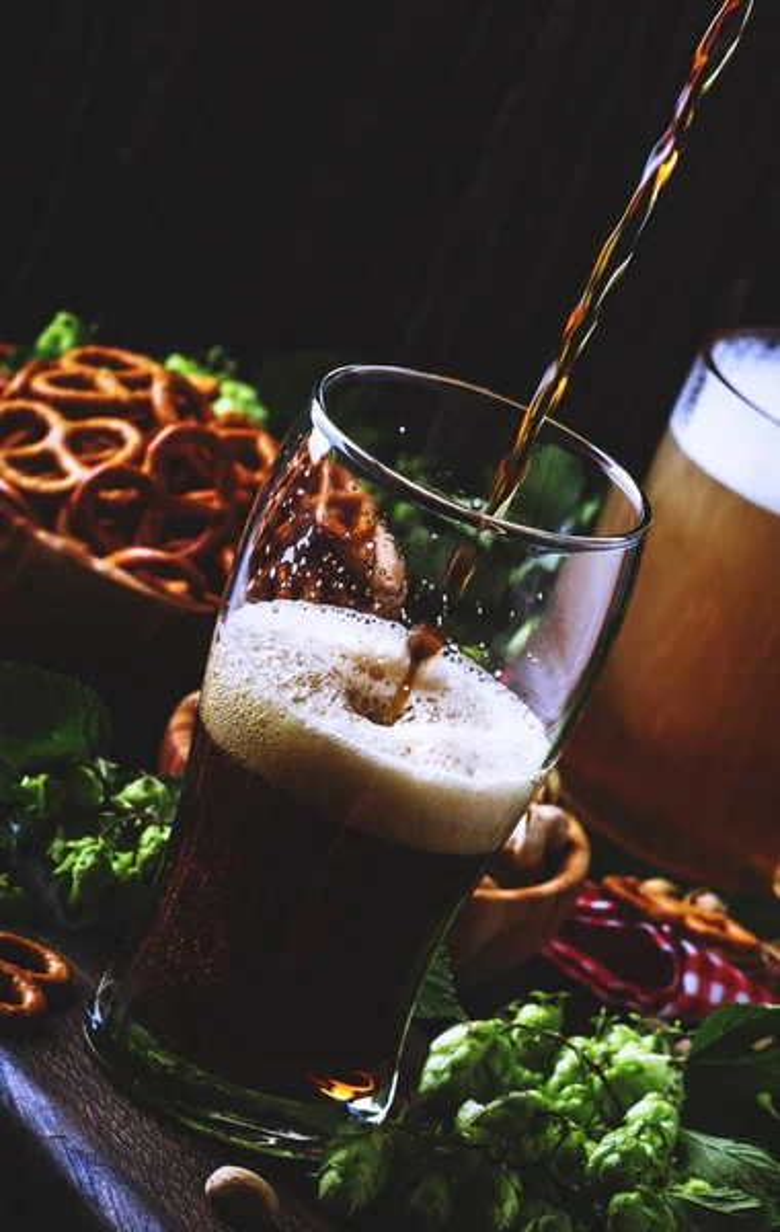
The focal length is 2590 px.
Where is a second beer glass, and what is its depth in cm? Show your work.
Pixel: (360, 750)
Endpoints: (206, 1126), (501, 399)
Apparent span = √((501 − 206)² + (1126 − 399)²) = 785 px
Real span ≈ 14.9 cm
Distance from the camera = focal length × real span / apparent span = 2590 × 14.9 / 785 = 49.2 cm
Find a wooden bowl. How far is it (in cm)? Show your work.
Pixel: (489, 906)
Endpoints: (165, 738), (555, 931)
Apparent span = √((555 − 165)² + (931 − 738)²) = 435 px
Real span ≈ 10.1 cm
Distance from the camera = focal length × real span / apparent span = 2590 × 10.1 / 435 = 60.1 cm
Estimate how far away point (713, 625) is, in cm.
70.6
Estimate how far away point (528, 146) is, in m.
0.868
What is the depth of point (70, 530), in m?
0.660
